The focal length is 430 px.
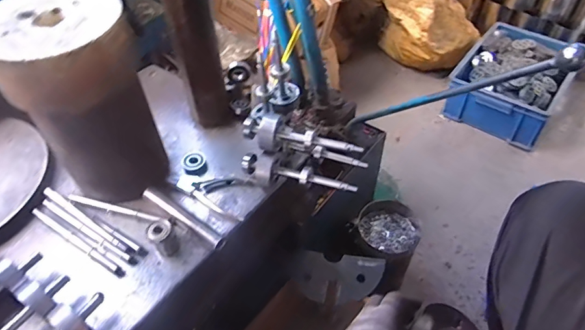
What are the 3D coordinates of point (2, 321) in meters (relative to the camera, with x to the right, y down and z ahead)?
(-0.340, 0.183, 0.510)

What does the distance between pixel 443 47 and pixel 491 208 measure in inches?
23.53

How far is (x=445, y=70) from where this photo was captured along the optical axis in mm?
1549

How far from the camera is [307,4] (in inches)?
26.27

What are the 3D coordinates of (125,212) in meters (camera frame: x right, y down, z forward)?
(-0.228, 0.065, 0.589)

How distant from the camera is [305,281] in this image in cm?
75.5

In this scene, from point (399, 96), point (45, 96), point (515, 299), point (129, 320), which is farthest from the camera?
point (399, 96)

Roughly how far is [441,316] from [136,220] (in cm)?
69.3

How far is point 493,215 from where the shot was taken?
3.626 feet

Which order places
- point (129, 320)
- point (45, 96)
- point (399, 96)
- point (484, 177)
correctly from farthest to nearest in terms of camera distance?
point (399, 96), point (484, 177), point (129, 320), point (45, 96)

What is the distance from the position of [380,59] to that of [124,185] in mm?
1200

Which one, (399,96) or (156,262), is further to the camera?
(399,96)

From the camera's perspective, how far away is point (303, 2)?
26.27 inches

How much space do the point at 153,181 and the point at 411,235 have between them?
52.5 cm

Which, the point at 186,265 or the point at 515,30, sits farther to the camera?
the point at 515,30

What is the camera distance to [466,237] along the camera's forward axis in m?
1.069

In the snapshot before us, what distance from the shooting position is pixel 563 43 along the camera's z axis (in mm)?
1407

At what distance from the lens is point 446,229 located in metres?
1.084

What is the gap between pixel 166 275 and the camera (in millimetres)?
536

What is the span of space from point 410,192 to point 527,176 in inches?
13.34

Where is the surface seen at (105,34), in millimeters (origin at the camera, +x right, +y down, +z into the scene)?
(-188, -132, 434)

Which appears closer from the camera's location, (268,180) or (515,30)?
(268,180)

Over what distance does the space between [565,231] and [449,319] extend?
1.580 feet
